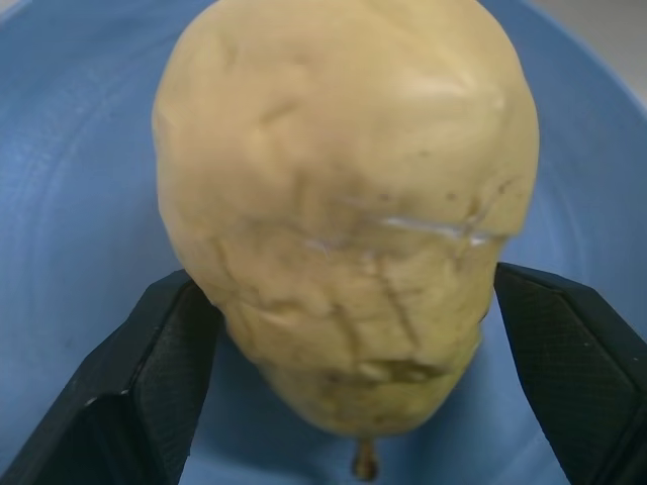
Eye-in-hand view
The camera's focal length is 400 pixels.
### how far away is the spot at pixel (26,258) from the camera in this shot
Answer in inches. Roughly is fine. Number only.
4

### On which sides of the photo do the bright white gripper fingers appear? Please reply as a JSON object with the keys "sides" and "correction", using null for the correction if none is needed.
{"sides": ["left", "right"], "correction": "The gripper fingers are black, not bright white."}

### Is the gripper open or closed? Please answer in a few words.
Open, with its fingers apart.

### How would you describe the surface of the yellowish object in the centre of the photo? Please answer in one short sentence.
Its surface is creased and dented, with some darker marks.

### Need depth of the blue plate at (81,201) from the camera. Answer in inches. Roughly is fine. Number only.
4

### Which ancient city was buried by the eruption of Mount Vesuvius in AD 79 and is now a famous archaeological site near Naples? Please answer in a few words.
The city of Pompeii.

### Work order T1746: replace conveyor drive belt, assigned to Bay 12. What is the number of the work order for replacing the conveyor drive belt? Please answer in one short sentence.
The work order number is T1746.

